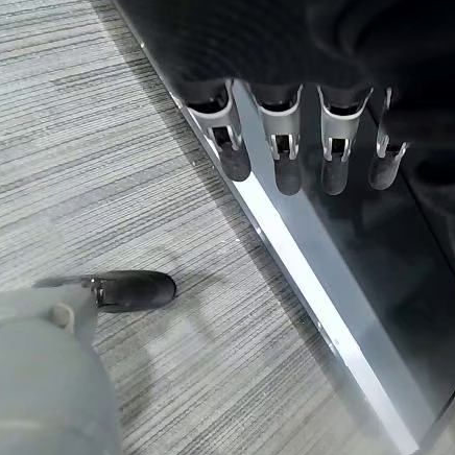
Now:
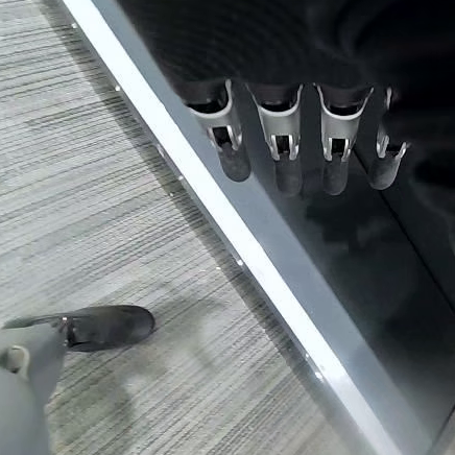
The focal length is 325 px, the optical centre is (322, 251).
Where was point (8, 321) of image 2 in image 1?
[38, 280]
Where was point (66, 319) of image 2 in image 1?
[94, 281]
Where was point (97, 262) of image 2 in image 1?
[122, 227]
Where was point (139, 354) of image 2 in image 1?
[161, 318]
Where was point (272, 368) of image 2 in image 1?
[286, 340]
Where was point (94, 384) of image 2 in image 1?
[119, 344]
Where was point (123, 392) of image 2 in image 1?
[146, 353]
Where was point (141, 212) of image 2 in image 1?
[164, 179]
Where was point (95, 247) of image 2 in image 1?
[120, 212]
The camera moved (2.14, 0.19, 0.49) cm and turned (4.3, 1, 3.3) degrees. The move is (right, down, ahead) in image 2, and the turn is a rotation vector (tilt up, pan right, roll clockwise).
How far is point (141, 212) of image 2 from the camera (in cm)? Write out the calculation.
Same point in image 1: (164, 179)
Lens distortion: small
With the camera's turn undone = (164, 179) rotated by (-4.3, -1, -3.3) degrees = (156, 213)
Parallax in x = 156 - 141 = 15 px
Pixels from centre = 156 - 322 = -166 px
Depth = (focal length · move right - pixels from centre · move ahead) / parallax = (325 · 2.14 - (-166) · 0.49) / 15 = (695.5 - (-81.34)) / 15 = 776.84 / 15 = 51.8 cm
